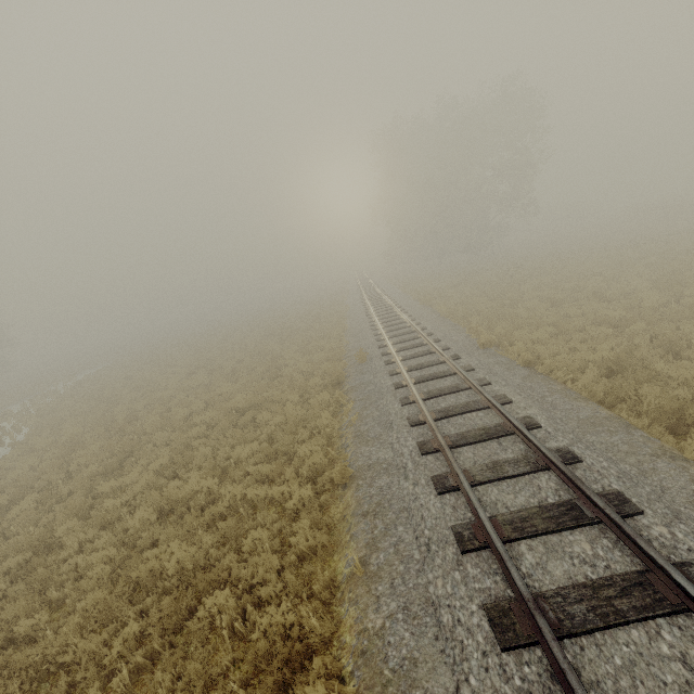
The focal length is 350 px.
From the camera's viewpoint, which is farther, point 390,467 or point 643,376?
point 643,376

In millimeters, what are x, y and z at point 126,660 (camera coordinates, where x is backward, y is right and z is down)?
(-5176, -3291, 4682)

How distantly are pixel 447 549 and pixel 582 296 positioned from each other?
15414 millimetres

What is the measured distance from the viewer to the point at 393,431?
8.57 metres

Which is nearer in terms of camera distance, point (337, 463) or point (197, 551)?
point (197, 551)

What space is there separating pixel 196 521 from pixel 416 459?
480cm

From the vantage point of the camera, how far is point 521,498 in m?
5.48

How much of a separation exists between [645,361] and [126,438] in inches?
700

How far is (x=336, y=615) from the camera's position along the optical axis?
5.01m

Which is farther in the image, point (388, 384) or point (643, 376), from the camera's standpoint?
point (388, 384)

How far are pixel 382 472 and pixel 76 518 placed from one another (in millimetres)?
7862

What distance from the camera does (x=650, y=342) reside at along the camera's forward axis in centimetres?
1095

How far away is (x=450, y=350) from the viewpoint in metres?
12.8

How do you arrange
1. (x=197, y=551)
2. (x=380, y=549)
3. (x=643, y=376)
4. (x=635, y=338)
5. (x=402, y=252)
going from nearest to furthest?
(x=380, y=549), (x=197, y=551), (x=643, y=376), (x=635, y=338), (x=402, y=252)

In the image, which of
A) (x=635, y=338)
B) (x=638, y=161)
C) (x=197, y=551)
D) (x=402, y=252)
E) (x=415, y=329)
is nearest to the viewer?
(x=197, y=551)

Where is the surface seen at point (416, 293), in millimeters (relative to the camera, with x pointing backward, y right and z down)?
(-26828, 5408, -4150)

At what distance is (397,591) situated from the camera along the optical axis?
15.4 feet

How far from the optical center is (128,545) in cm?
780
